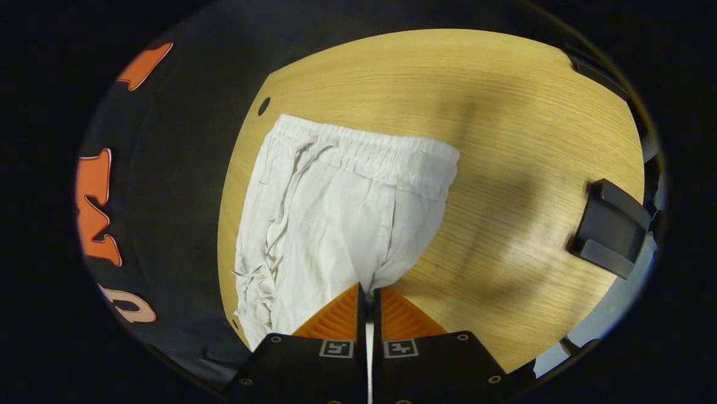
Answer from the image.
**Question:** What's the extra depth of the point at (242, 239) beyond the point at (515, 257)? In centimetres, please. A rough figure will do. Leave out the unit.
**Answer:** 24

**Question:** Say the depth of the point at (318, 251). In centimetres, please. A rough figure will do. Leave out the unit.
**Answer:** 18

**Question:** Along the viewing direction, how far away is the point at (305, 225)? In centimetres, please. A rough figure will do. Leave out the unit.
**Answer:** 20

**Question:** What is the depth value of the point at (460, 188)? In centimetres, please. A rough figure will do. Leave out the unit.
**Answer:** 12

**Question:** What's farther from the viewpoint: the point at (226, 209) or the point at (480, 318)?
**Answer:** point at (226, 209)

